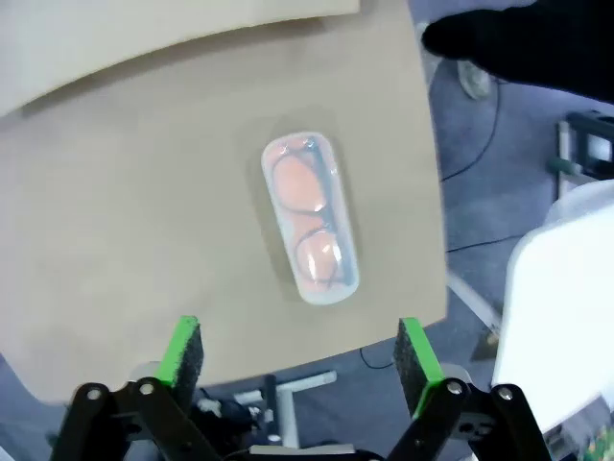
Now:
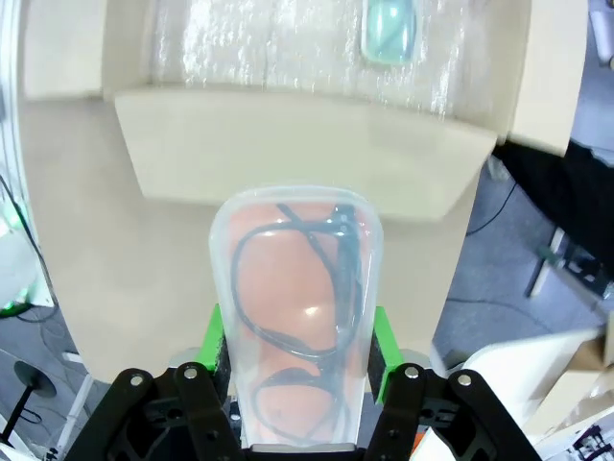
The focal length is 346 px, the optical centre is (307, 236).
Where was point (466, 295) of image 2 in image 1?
[490, 235]
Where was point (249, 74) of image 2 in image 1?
out of view
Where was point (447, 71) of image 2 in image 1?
out of view
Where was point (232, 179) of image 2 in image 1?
[53, 45]
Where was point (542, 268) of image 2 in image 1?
[560, 183]
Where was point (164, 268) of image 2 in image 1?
[43, 223]
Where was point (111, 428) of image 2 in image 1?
on the gripper
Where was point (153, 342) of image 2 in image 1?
[71, 338]
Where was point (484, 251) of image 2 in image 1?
[491, 181]
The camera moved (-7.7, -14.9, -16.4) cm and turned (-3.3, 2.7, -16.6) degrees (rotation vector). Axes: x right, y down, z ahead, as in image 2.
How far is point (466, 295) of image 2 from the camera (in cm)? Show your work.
Match in image 1: (490, 235)
Lens distortion: too large to triangulate
Depth: about 156.0 cm
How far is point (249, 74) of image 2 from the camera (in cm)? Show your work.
Match in image 1: out of view, so can't triangulate
Depth: about 33.1 cm
